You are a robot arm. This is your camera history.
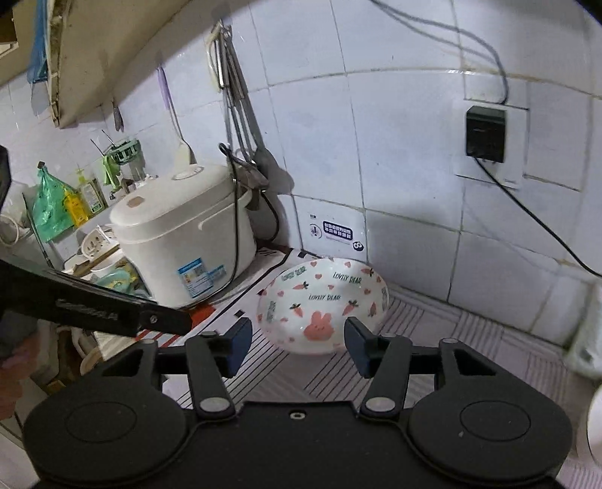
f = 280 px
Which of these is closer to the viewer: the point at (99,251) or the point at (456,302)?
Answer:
the point at (456,302)
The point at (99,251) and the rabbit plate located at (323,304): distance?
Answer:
628 millimetres
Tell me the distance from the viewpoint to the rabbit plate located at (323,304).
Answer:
440 millimetres
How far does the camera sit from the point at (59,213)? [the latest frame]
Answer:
1204 millimetres
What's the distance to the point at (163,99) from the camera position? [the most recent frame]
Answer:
608 millimetres
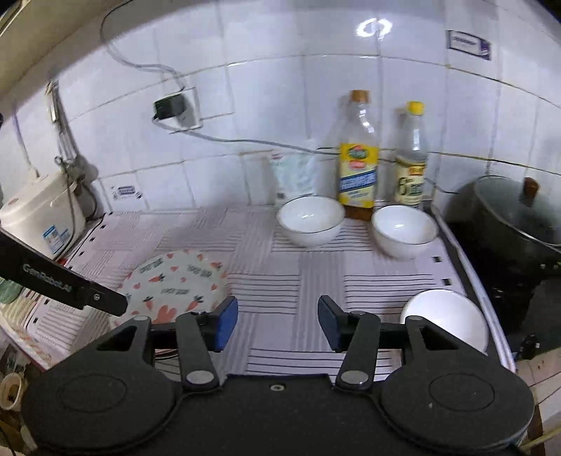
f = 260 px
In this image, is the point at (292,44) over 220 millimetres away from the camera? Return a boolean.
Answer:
true
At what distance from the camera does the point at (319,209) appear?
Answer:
495 millimetres
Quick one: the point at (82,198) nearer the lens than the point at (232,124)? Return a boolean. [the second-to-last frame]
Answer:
false
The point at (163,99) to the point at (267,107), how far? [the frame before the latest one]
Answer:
406 millimetres
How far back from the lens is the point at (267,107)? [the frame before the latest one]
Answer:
423 millimetres
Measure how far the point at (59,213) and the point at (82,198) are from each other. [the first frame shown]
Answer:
186 millimetres
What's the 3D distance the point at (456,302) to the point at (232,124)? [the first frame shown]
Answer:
506 millimetres
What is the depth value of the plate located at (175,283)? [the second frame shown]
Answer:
400 millimetres
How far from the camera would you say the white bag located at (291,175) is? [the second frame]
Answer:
520 millimetres
